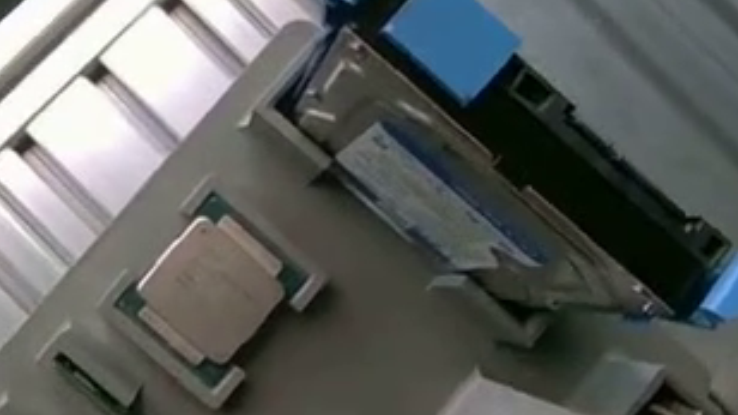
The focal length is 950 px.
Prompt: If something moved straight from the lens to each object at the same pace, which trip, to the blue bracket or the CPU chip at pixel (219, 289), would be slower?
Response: The CPU chip.

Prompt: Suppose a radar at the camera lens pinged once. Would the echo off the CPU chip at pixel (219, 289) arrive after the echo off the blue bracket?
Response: Yes.

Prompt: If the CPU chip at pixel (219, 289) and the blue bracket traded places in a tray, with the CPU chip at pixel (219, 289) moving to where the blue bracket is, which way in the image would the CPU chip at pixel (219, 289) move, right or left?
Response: Right.

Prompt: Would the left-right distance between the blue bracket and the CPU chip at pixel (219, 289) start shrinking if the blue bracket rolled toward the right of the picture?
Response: No.

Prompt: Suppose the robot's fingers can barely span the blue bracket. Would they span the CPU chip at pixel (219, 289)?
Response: No.

